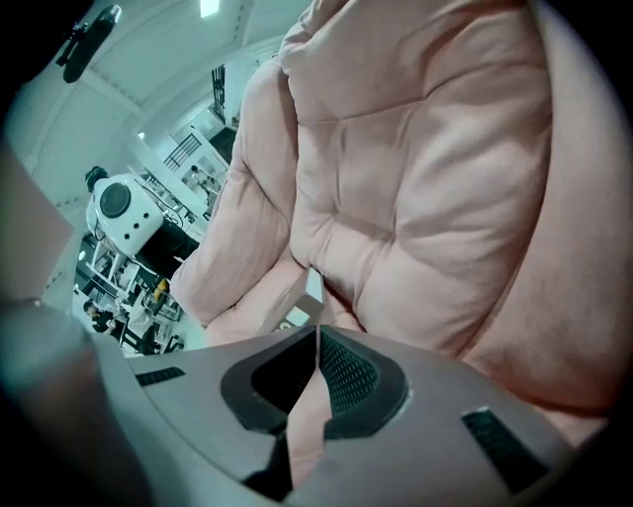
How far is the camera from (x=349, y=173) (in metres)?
0.18

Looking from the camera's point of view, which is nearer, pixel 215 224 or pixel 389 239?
pixel 389 239

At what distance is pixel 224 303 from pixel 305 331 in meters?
0.33

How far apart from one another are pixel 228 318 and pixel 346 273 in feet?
1.07

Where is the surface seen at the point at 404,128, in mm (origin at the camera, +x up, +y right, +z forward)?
(117, 81, 105)

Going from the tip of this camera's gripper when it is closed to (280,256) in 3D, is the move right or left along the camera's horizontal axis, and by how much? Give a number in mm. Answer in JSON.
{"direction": "left", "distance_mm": 85}

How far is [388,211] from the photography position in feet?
0.50

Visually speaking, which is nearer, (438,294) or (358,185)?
(438,294)

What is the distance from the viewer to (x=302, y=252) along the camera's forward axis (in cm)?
30.6

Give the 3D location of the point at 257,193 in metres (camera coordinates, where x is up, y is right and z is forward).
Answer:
(0.130, -0.134, 0.308)

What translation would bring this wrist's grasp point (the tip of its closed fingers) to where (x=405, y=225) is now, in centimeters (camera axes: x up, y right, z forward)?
(7.8, 9.0, 2.3)

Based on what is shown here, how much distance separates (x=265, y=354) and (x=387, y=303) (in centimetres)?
12.6

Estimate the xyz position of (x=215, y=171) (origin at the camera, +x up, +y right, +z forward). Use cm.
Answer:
(216.4, -277.2, 328.0)

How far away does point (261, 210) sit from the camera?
1.030 feet

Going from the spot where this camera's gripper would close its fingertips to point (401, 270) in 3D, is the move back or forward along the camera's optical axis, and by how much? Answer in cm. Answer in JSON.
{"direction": "forward", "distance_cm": 2.9}

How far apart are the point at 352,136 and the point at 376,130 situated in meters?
0.04

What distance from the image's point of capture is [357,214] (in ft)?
0.65

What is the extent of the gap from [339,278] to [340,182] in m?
0.14

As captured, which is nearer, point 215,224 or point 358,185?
point 358,185

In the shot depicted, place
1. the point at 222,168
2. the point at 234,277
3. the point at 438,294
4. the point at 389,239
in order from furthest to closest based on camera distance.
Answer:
the point at 222,168 > the point at 234,277 > the point at 389,239 > the point at 438,294

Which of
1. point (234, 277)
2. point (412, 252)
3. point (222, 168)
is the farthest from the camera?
point (222, 168)

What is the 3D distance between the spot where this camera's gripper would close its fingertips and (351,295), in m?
0.11

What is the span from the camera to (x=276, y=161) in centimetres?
26.7

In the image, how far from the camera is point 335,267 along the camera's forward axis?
0.23 m

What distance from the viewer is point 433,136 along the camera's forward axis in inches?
3.33

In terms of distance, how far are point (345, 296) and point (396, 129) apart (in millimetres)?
220

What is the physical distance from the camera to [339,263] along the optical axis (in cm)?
22.3
